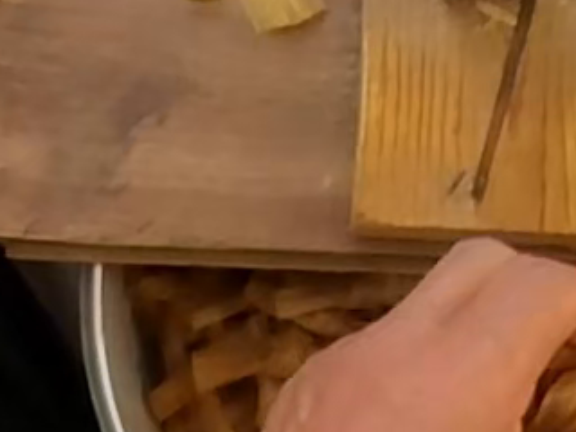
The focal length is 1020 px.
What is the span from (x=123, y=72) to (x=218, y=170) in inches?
1.97

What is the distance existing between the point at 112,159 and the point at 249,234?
56mm

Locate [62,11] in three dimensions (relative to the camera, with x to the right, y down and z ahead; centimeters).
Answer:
(-8.3, -7.5, 36.7)

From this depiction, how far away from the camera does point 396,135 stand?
1.130 feet

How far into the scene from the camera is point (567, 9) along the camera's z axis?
1.155ft

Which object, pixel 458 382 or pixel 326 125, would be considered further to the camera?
pixel 326 125

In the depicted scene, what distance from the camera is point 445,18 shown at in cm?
35.0

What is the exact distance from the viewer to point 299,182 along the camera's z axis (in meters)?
0.360

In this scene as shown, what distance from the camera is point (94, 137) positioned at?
36.0cm

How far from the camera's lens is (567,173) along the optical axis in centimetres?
34.4

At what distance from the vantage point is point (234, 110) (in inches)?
14.31

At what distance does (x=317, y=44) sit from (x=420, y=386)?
0.169m

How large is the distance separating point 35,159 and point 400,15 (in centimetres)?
13.7

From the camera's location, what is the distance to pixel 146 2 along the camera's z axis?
36.9cm

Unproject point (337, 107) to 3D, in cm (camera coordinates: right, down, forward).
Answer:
(1.7, -3.9, 36.4)

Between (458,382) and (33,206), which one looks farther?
(33,206)

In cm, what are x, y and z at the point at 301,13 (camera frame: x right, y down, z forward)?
(0.5, -7.3, 36.7)

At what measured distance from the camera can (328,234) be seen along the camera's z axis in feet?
1.171

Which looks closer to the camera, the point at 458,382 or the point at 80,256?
the point at 458,382

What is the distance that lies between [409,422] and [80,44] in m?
0.201

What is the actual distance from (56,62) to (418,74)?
0.129 meters
